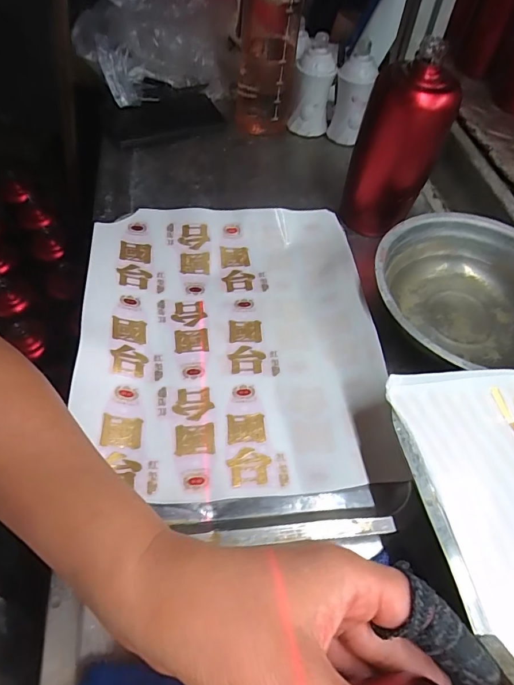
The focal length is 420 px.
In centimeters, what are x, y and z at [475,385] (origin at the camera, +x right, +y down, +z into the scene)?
(16.6, 3.3, 32.1)

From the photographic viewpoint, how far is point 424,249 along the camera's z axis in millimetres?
462

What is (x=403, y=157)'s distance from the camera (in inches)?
17.39

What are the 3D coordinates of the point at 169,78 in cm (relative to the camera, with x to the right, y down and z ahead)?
(-13.8, -41.6, 66.4)

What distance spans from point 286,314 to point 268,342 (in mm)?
40

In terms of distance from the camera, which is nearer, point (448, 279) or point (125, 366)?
point (125, 366)

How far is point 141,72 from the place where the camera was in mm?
649

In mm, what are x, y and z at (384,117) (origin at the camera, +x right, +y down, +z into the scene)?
(128, -227, 425)

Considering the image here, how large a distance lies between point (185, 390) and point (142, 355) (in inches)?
2.07

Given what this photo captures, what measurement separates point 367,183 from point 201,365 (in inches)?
11.02

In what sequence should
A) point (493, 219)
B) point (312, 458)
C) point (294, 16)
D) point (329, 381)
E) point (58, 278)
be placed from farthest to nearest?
point (58, 278) > point (294, 16) > point (493, 219) > point (329, 381) > point (312, 458)

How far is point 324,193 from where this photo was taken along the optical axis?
0.553m

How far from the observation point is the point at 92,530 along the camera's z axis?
0.563 feet

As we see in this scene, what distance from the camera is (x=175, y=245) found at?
1.503ft

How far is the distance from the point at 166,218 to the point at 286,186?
7.18 inches

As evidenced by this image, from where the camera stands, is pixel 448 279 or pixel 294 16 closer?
pixel 448 279

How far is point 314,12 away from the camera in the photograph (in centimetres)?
84.8

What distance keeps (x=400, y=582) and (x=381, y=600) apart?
1.2cm

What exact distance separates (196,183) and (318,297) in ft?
0.747

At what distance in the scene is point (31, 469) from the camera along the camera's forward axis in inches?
7.83

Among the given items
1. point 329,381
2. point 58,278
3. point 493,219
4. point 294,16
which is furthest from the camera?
point 58,278

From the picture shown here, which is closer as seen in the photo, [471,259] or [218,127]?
[471,259]

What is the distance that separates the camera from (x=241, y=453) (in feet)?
1.107
